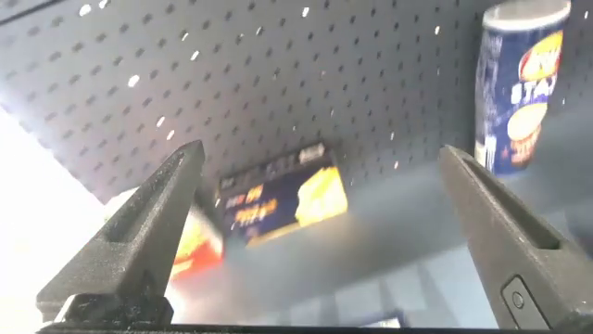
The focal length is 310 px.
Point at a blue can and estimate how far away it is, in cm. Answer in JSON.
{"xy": [523, 23], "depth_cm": 28.7}
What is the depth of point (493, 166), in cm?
39.7
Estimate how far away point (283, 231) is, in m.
0.444
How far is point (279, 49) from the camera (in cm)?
33.1
